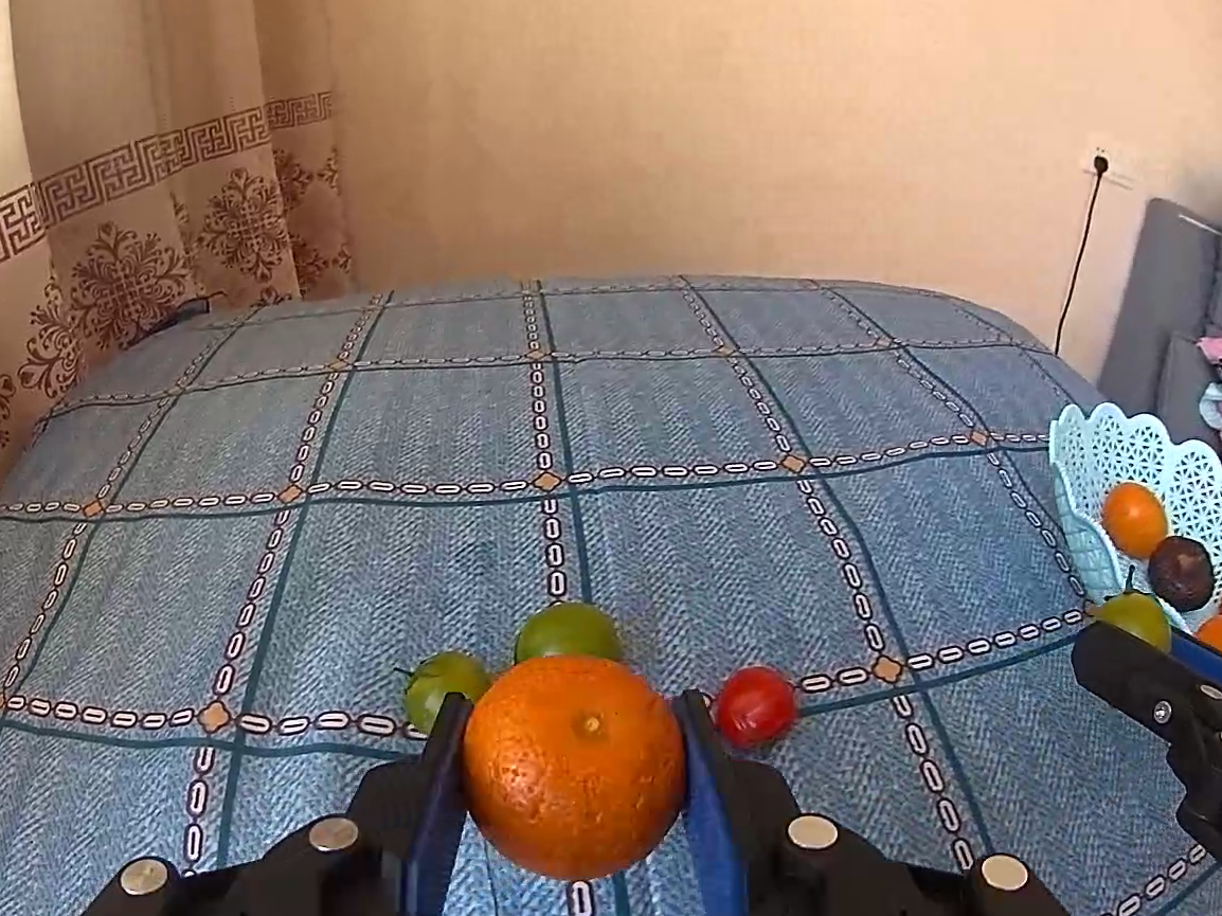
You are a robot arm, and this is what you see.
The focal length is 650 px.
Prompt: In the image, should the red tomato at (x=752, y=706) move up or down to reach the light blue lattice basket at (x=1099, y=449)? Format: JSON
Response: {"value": "up"}

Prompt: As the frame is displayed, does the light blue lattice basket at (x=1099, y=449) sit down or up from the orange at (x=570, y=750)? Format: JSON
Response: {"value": "up"}

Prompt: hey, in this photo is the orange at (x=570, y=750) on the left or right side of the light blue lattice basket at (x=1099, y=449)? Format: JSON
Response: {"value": "left"}

